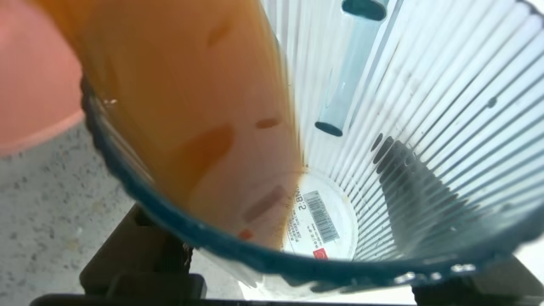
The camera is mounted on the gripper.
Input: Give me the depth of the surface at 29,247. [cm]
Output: 14.3 cm
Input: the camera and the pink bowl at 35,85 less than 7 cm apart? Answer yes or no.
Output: No
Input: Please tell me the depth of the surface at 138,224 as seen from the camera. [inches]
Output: 3.2 in
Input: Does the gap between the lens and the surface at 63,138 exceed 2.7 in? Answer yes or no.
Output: Yes
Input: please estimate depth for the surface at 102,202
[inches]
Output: 7.1 in
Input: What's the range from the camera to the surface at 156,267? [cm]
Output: 7.3 cm
